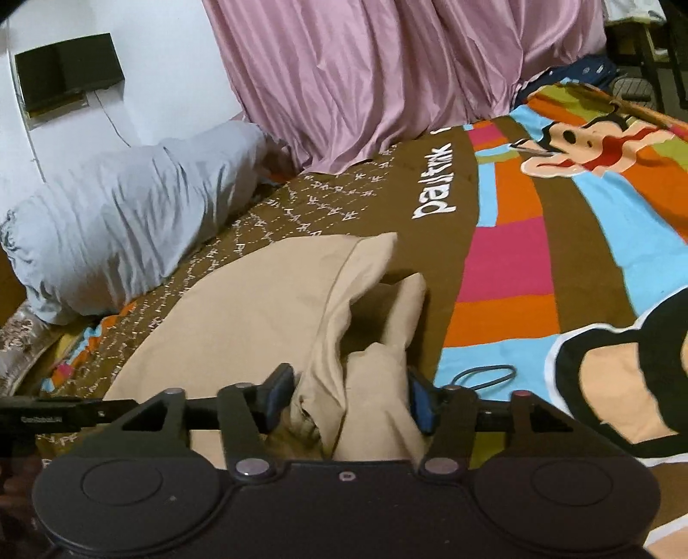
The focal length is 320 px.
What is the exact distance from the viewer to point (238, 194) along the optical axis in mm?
972

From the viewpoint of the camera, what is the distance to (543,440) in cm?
5.7

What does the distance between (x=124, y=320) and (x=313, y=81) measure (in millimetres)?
1040

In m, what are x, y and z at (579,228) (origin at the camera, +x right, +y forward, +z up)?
(0.251, 0.277, 0.074)

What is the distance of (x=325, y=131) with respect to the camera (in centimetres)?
113.1

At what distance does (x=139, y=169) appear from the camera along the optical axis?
2.593 ft

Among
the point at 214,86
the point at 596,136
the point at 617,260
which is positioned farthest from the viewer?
the point at 214,86

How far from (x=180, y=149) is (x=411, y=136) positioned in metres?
0.800

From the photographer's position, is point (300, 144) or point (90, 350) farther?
point (300, 144)

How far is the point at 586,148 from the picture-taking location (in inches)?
16.46

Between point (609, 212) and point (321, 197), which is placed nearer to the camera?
point (609, 212)

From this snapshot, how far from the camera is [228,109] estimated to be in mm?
1298

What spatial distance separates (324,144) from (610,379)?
48.87 inches

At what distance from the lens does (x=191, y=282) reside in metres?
0.654

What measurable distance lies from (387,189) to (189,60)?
144.4 centimetres

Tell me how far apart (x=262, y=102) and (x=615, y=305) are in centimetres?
145.1

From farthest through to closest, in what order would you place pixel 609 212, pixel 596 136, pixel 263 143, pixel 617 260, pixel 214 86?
1. pixel 214 86
2. pixel 263 143
3. pixel 596 136
4. pixel 609 212
5. pixel 617 260

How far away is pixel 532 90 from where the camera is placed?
815 millimetres

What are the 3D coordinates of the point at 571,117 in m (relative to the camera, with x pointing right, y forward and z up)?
(0.552, 0.556, 0.443)

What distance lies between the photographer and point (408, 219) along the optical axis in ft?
1.589

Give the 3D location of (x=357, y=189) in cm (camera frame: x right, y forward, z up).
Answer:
(2.2, 71.9, 24.9)

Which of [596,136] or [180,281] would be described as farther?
[180,281]

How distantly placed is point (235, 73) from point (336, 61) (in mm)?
562
